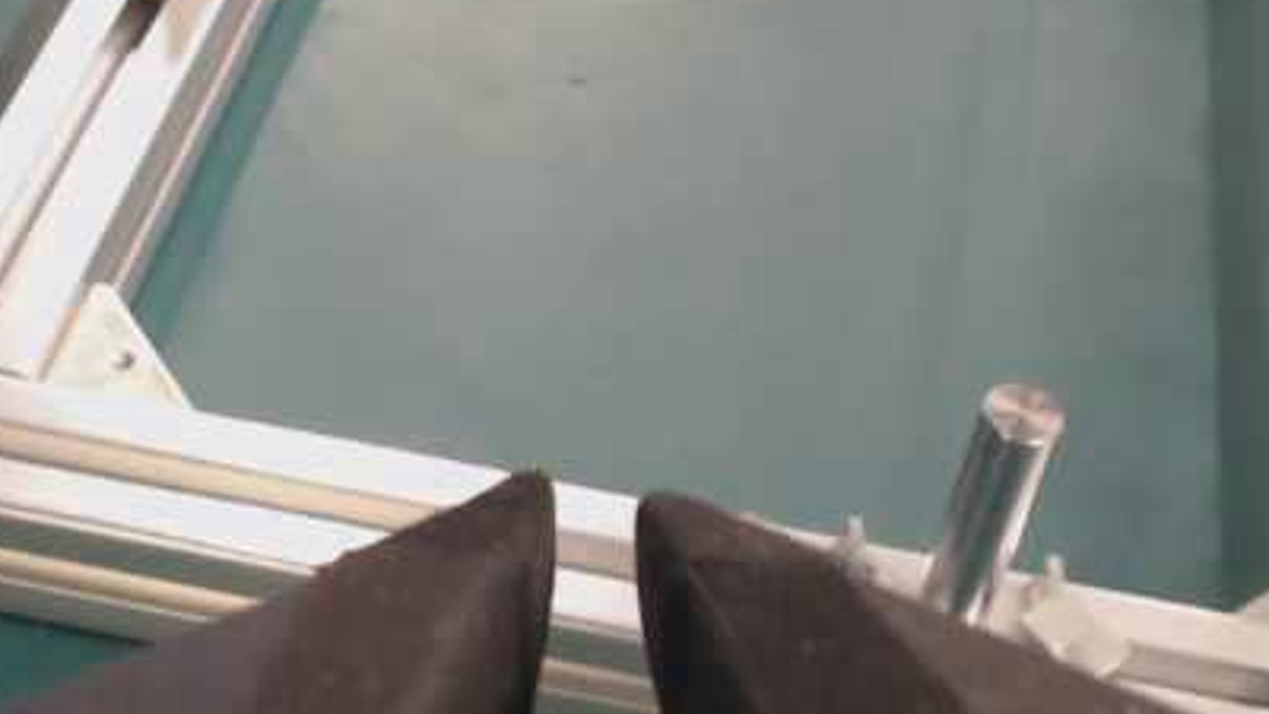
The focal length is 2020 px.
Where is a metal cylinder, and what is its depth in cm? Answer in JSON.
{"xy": [1019, 426], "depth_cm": 29.8}
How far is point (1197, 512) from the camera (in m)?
0.40
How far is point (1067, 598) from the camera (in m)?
0.35
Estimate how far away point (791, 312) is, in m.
0.42
